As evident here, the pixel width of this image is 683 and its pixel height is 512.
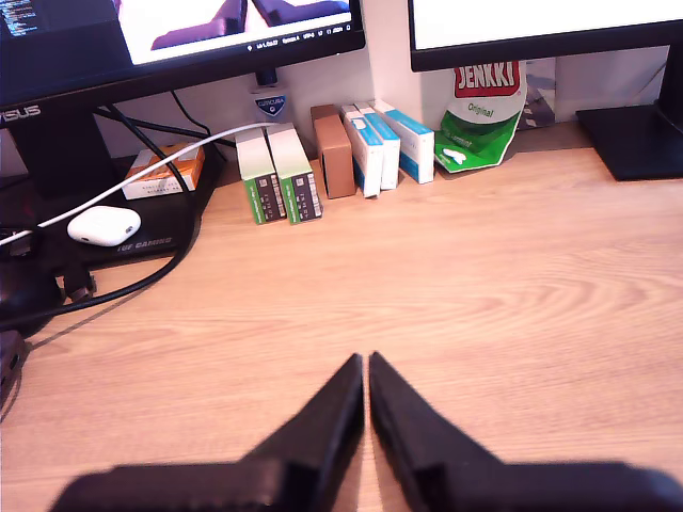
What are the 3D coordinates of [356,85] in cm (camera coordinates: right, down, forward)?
(0.4, -21.2, 56.7)

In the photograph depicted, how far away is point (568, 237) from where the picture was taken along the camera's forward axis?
1.252ft

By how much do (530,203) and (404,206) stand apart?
113mm

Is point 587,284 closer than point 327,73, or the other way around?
point 587,284

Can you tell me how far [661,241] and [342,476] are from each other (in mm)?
361

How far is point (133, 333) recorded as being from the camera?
34.9 centimetres

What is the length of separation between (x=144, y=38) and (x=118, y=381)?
28.8 cm

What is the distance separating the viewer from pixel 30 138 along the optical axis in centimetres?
48.2

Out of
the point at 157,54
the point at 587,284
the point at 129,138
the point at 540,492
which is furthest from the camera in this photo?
the point at 129,138

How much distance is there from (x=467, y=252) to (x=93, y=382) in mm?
280

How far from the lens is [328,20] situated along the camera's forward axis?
0.476 metres

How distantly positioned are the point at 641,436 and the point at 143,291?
351mm

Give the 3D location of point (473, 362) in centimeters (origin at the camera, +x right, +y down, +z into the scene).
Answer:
(7.1, 5.7, 28.6)

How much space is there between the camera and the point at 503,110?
506mm

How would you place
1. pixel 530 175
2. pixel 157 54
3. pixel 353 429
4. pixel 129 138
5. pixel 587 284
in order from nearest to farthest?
1. pixel 353 429
2. pixel 587 284
3. pixel 157 54
4. pixel 530 175
5. pixel 129 138

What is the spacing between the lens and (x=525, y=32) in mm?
425

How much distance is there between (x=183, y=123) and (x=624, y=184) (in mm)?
471

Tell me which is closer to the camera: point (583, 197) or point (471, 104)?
point (583, 197)

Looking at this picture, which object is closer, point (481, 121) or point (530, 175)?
point (530, 175)

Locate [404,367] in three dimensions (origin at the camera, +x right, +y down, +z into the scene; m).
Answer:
(0.031, 0.061, 0.289)

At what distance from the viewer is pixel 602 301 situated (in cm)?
31.5

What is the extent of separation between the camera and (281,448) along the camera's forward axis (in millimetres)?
83

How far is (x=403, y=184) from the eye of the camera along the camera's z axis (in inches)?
19.68
